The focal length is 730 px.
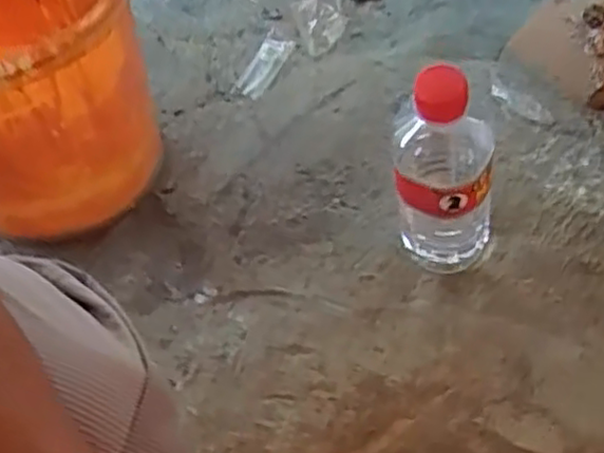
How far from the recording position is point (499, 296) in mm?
536

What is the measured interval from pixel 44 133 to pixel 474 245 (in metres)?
0.326

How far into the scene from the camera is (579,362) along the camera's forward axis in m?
0.500

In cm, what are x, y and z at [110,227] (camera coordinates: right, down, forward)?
(-16.7, 0.2, 68.2)

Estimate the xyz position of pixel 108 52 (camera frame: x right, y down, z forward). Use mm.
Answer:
(-135, -124, 554)

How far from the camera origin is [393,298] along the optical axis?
1.833ft

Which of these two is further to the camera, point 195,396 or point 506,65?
point 506,65

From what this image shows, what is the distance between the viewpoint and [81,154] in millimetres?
606

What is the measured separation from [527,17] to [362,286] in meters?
0.383

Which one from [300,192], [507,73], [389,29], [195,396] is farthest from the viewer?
[389,29]

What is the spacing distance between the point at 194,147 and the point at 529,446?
42.3cm

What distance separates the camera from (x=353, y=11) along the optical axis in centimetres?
83.5

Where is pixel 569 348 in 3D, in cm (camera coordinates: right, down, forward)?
(19.6, 9.0, 50.5)

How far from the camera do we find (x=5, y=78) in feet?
1.701

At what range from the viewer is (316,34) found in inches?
31.27

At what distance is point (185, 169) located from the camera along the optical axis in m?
0.722

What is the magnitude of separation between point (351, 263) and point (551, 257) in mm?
160

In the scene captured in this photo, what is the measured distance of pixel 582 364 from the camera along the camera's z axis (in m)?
0.499

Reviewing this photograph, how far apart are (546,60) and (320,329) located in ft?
1.244

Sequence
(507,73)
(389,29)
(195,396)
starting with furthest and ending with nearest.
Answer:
1. (389,29)
2. (507,73)
3. (195,396)

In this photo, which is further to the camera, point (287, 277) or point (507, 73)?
point (507, 73)

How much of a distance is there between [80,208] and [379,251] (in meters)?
0.264

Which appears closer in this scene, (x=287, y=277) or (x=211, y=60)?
(x=287, y=277)
